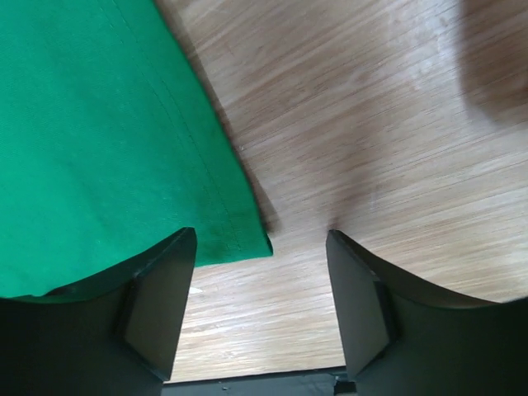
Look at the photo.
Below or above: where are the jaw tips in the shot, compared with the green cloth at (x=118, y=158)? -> below
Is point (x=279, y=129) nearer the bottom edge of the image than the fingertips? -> no
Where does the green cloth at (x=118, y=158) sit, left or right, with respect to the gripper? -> left
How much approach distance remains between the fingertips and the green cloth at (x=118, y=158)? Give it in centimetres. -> 2.7cm
